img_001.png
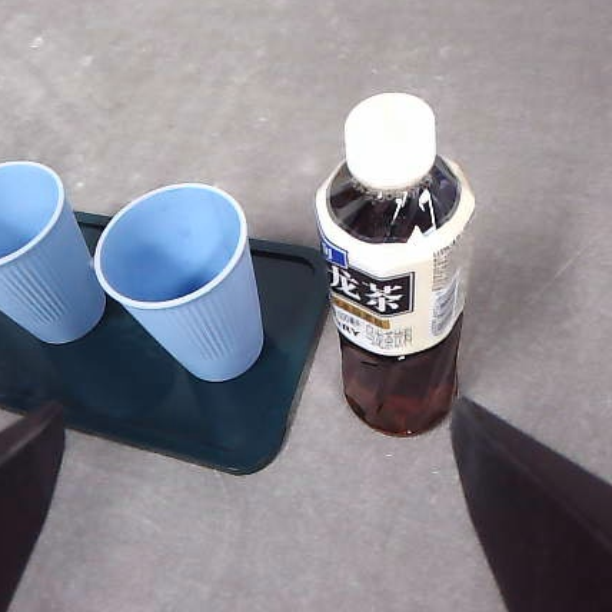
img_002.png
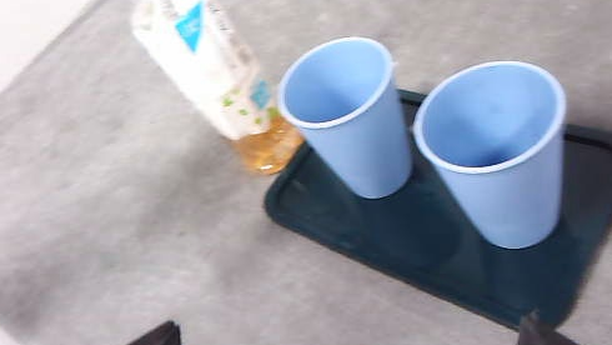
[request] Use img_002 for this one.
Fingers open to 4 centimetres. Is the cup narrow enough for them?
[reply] Nope
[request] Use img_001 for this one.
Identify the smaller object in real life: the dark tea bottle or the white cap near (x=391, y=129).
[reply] The white cap
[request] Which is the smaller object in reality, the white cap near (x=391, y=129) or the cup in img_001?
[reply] The white cap
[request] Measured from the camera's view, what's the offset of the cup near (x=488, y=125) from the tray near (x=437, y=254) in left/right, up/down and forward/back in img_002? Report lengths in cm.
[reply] Right: 2.8 centimetres / up: 8.9 centimetres / back: 3.2 centimetres
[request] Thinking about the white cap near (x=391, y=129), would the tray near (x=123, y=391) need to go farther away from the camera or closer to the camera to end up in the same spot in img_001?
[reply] Closer
